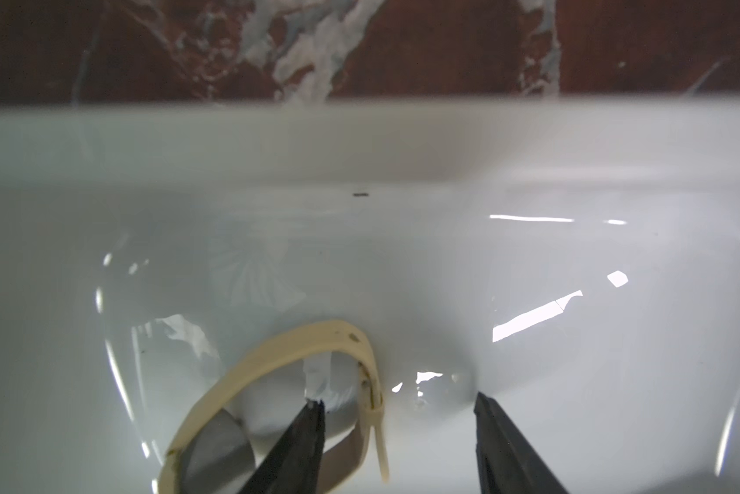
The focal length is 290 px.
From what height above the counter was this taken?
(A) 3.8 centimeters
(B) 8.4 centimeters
(B)

